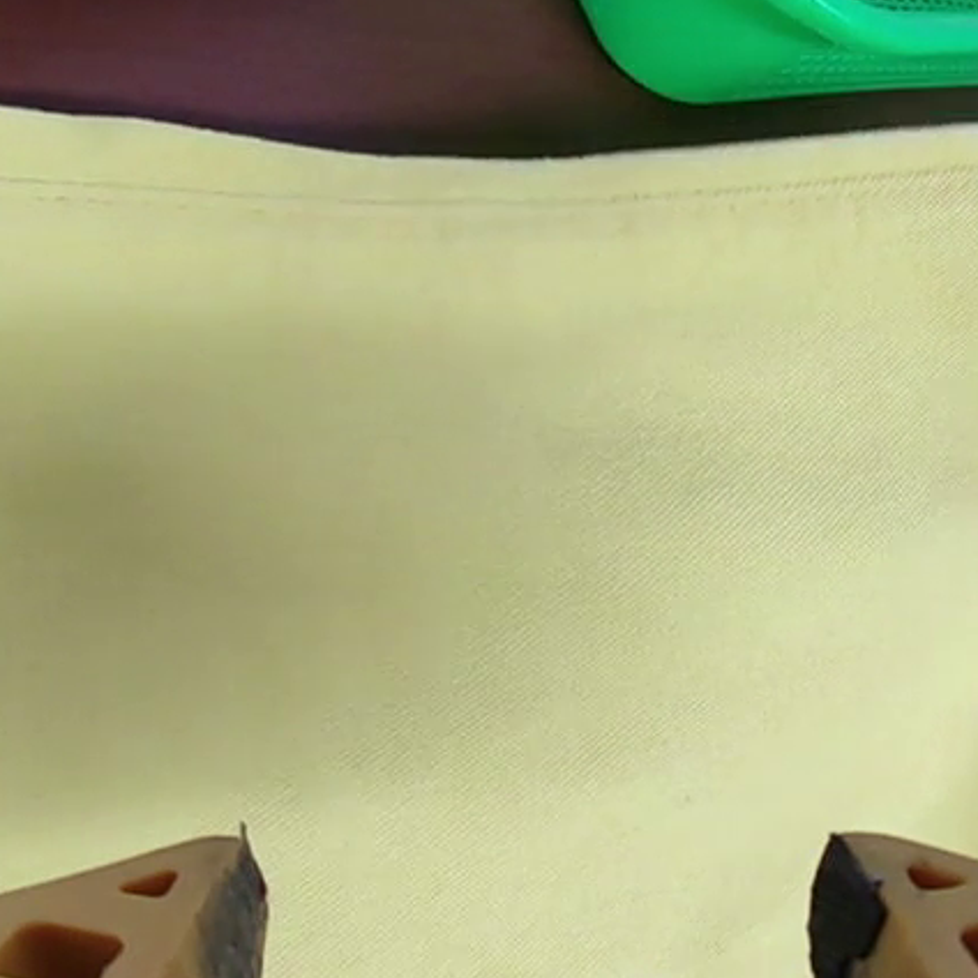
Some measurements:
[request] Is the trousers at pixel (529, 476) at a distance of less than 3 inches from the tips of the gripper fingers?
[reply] Nope.
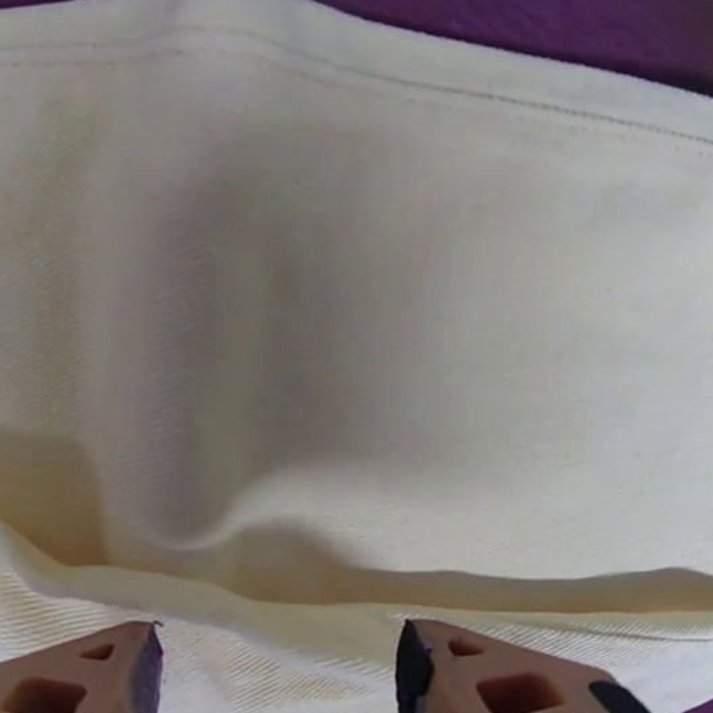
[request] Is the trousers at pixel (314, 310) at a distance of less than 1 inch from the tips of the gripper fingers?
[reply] Nope.
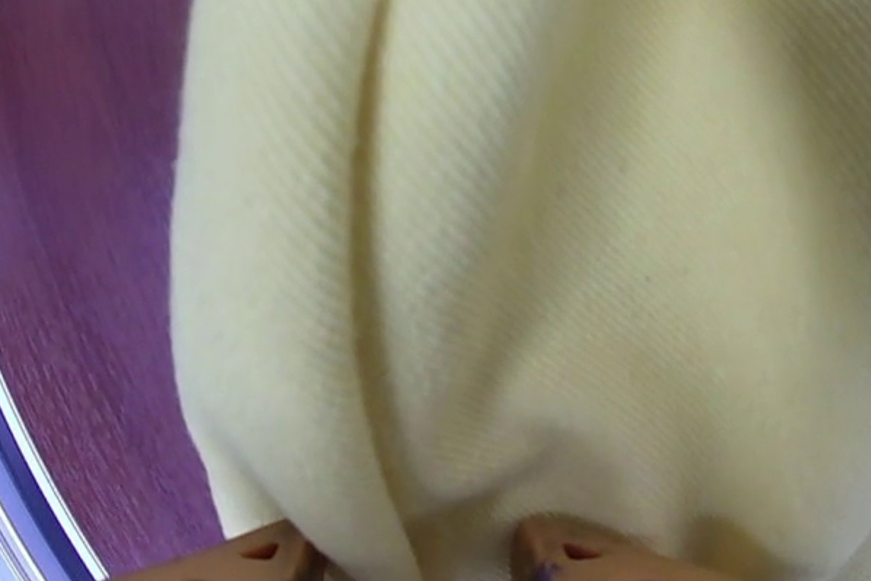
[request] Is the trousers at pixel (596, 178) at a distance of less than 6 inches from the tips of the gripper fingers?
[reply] Yep.
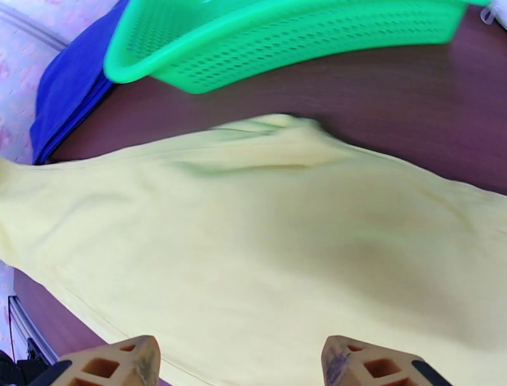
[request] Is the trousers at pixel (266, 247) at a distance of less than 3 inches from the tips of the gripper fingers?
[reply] Nope.
